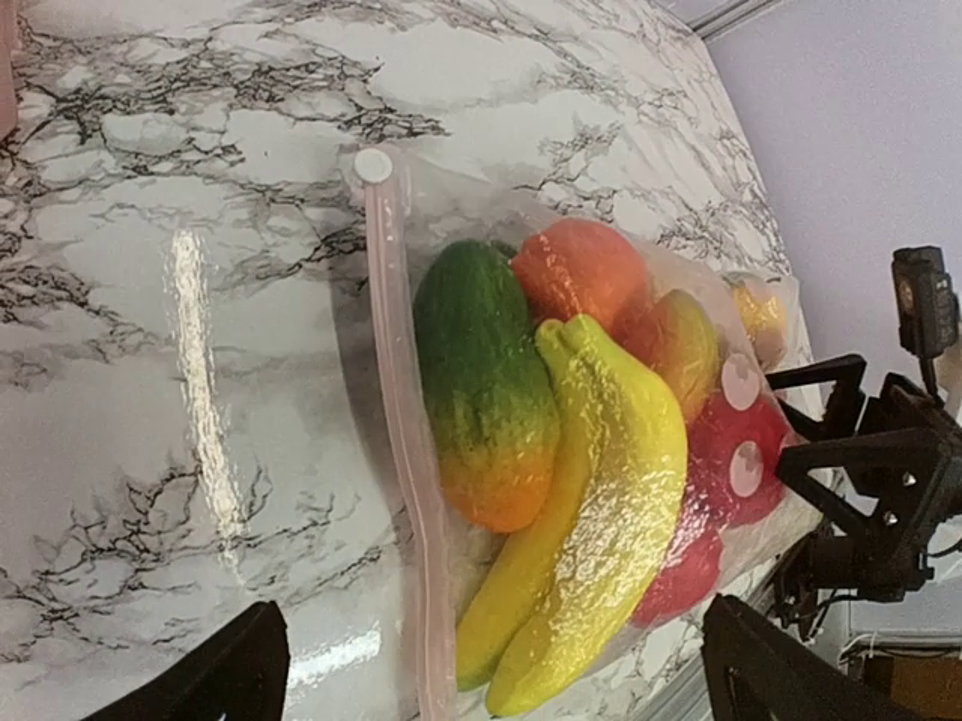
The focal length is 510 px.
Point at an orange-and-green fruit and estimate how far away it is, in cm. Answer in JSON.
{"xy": [489, 398], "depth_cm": 18.3}
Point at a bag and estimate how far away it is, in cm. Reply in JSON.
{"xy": [589, 428], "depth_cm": 19.2}
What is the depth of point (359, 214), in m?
0.226
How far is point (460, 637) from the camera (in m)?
0.199
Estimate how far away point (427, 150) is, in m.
0.258
